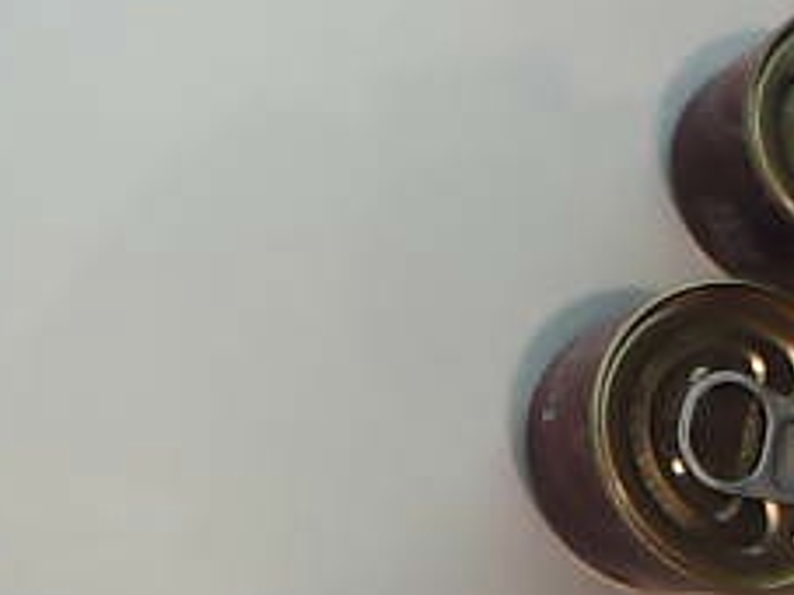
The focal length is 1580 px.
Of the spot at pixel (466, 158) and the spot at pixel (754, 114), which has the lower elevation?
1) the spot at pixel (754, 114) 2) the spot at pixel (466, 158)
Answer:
2) the spot at pixel (466, 158)
